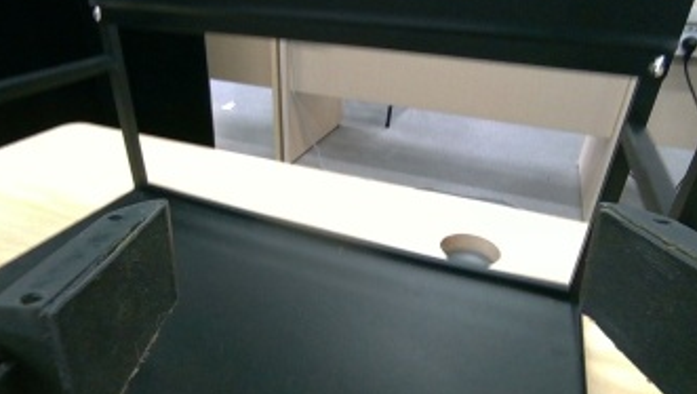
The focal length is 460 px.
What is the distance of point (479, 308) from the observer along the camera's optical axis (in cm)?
31.3

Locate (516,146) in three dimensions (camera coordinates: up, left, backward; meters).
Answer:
(0.226, -0.749, -2.056)

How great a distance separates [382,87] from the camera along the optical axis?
5.103 feet

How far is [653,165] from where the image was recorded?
20.9 cm

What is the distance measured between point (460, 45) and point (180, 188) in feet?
1.025

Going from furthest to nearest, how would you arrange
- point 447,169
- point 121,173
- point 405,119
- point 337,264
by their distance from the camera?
point 405,119 > point 447,169 > point 121,173 > point 337,264

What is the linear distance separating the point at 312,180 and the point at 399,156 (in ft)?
4.880

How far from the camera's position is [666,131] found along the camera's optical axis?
130.3cm

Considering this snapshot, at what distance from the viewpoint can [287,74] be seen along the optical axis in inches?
66.90

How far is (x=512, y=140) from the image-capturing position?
2115 mm

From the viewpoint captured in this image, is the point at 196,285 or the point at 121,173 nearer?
the point at 196,285

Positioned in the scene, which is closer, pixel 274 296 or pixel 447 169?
pixel 274 296

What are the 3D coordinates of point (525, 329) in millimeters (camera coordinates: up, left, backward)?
(-86, -114, -301)

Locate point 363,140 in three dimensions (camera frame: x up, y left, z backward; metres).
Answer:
(0.255, -0.065, -2.055)

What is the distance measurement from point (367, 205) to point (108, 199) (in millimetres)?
242

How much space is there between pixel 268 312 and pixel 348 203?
15.9 centimetres

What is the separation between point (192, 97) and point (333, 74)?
0.498 meters

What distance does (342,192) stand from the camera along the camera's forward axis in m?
0.447

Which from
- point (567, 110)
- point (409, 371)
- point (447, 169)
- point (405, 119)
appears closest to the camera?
point (409, 371)

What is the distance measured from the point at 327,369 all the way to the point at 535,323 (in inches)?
5.59

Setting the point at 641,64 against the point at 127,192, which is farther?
the point at 127,192

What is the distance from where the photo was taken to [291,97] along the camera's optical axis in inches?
70.04

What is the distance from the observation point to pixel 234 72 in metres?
1.795
